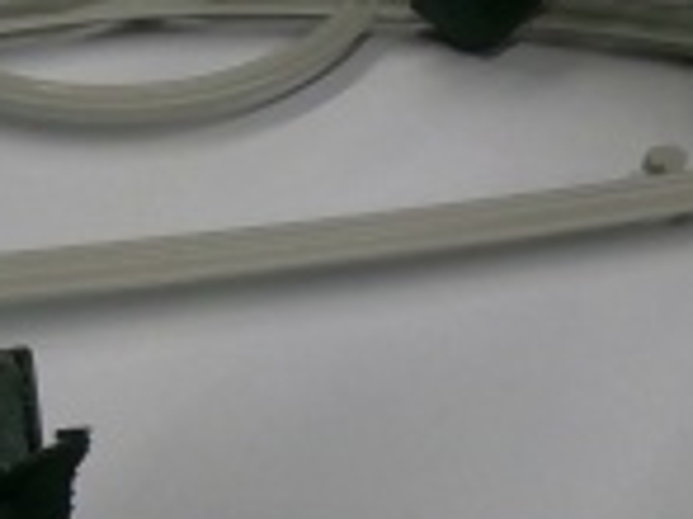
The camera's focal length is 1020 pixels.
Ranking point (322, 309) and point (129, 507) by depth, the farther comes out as point (322, 309).
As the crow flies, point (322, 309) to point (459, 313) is 2.9 cm.
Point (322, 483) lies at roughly 18.6 cm from the camera.
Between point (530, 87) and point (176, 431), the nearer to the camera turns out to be point (176, 431).
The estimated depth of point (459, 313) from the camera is 21.5 cm.
